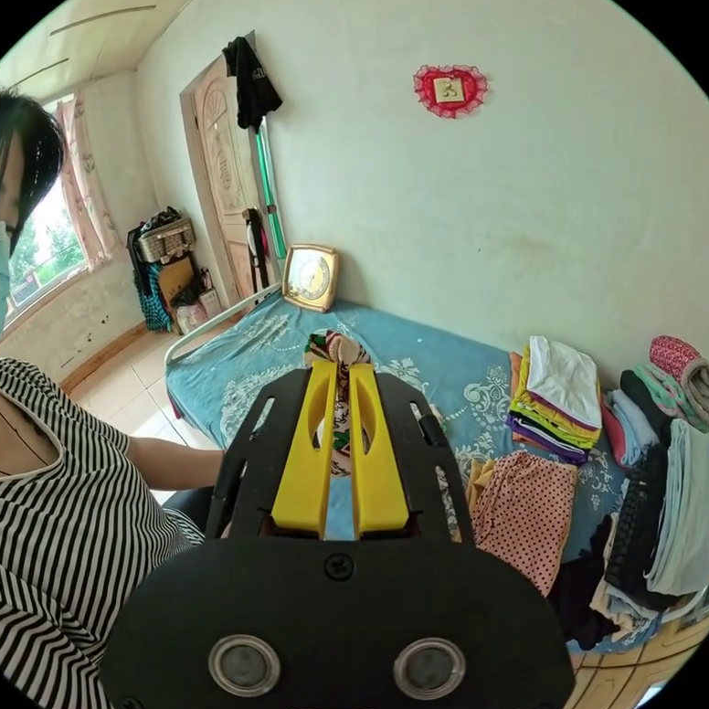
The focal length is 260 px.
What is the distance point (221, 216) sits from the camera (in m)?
1.758

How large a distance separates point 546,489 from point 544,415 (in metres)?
0.219

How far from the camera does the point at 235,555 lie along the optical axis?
41 mm

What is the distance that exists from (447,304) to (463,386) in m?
0.404

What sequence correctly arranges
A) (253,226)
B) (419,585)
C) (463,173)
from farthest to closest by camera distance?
1. (253,226)
2. (463,173)
3. (419,585)

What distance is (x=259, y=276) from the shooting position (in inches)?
59.58

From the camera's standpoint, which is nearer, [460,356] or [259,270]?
[460,356]

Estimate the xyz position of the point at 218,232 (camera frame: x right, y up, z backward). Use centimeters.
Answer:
(-116.3, 108.0, -190.1)

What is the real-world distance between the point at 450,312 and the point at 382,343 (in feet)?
1.160

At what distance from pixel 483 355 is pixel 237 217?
70.84 inches

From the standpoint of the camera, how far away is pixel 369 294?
52.86 inches

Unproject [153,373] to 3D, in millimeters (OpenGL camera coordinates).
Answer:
(-1853, -148, -1903)

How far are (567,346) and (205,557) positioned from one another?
116.3cm

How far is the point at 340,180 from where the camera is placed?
105.2 centimetres

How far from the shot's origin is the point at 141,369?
1957 millimetres

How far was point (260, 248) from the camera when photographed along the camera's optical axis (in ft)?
4.682

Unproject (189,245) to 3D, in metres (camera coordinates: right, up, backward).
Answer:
(-1.492, 1.026, -1.933)

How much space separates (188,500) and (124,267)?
2872mm

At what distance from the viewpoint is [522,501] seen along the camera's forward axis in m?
0.520

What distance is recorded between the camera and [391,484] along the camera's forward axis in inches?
2.60

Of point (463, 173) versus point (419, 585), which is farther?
point (463, 173)

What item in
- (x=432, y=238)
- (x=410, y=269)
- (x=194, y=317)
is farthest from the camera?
(x=194, y=317)

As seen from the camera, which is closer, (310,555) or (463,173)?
(310,555)
